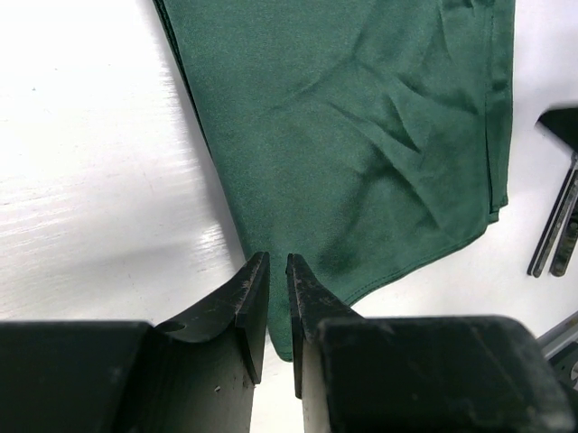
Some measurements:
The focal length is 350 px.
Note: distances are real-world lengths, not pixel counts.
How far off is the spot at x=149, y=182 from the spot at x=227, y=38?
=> 7.7 cm
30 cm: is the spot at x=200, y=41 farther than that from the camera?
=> no
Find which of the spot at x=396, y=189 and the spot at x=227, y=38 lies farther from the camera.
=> the spot at x=396, y=189
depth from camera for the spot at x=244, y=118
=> 17.7 cm
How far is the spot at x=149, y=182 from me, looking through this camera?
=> 16.4 cm
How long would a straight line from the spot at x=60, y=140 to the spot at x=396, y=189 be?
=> 19.2 cm
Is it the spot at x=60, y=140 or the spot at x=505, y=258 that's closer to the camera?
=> the spot at x=60, y=140
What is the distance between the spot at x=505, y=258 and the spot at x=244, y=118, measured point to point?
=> 29.0 cm
